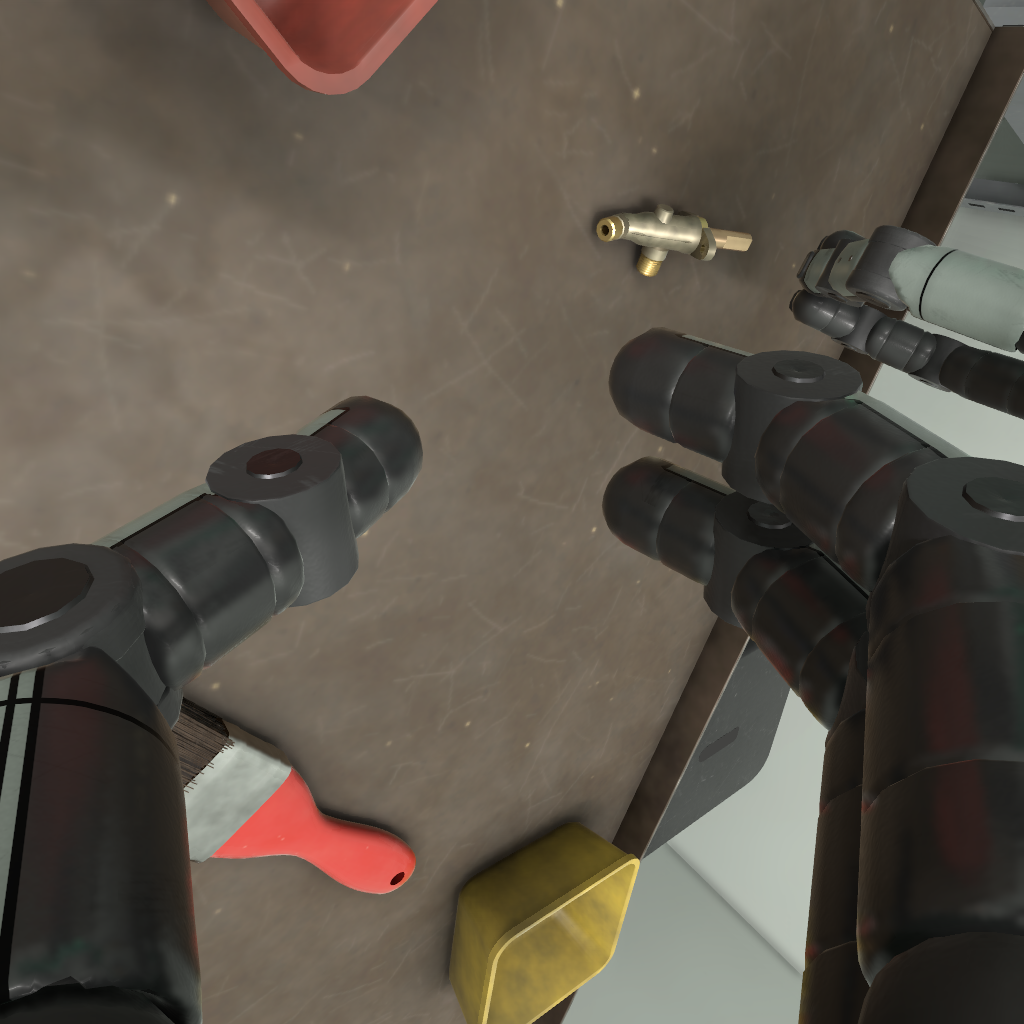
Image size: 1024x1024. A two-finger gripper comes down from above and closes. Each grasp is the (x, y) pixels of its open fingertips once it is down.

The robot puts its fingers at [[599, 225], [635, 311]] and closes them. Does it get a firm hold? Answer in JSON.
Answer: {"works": false, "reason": "slips"}

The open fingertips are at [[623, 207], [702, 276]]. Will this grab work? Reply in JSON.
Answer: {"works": false, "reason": "slips"}

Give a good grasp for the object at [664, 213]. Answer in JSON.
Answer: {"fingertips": [[646, 176], [678, 265]]}

